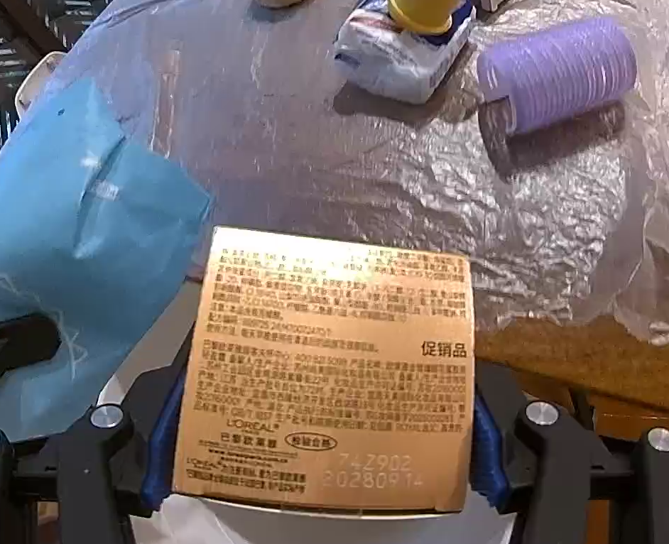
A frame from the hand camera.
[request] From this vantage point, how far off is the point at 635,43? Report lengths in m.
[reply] 0.172
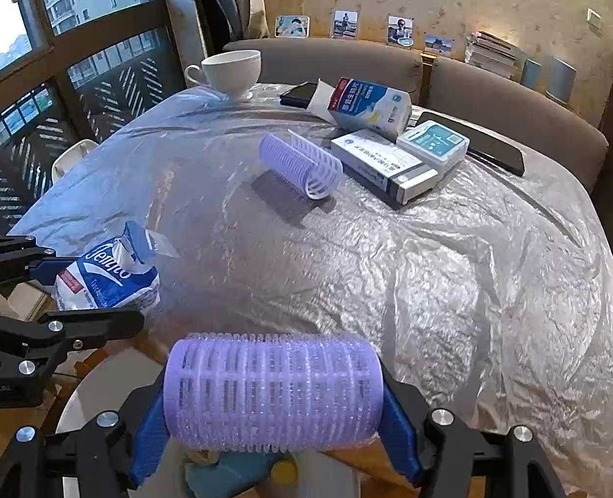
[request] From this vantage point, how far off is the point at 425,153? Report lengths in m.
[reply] 0.260
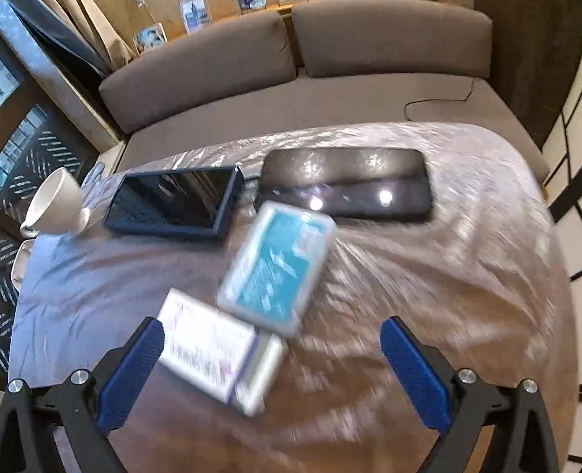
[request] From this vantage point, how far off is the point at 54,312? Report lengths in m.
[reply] 0.202
